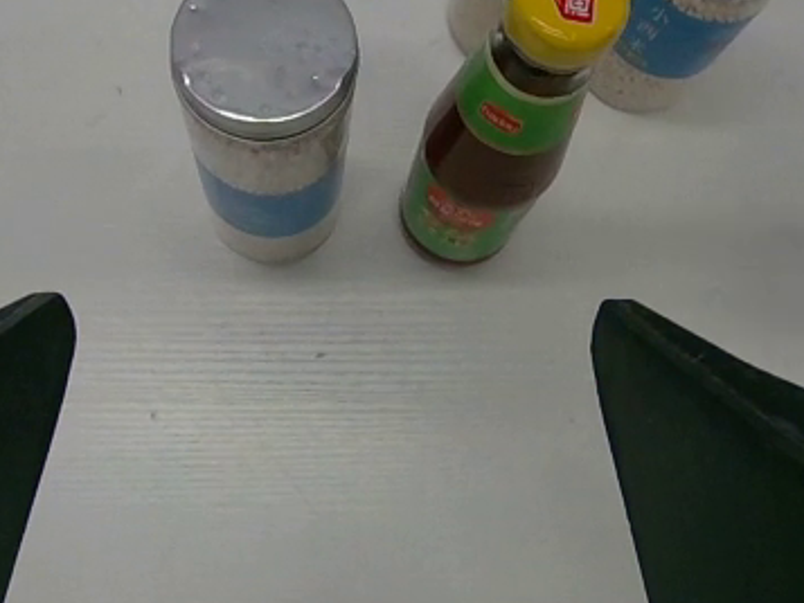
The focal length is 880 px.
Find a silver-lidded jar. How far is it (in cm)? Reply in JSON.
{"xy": [262, 41], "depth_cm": 26.2}
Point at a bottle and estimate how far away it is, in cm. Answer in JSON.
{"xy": [501, 122], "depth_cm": 27.0}
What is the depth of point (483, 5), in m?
0.399
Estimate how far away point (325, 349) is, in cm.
38.2
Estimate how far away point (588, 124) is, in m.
0.429
